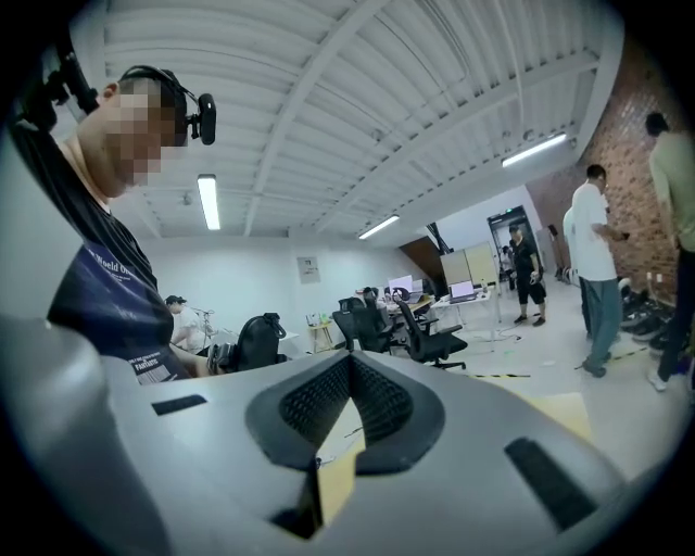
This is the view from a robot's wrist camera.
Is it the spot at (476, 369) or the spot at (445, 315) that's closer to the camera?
The spot at (476, 369)
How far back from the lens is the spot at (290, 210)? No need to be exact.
2.8 m
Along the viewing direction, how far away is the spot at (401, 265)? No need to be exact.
5.5 m
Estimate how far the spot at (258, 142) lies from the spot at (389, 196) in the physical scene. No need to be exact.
2.4 m
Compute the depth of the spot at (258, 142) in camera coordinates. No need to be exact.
1.3 m
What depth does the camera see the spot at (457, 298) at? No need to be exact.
2.0 m
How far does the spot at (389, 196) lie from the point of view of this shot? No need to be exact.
3.0 m
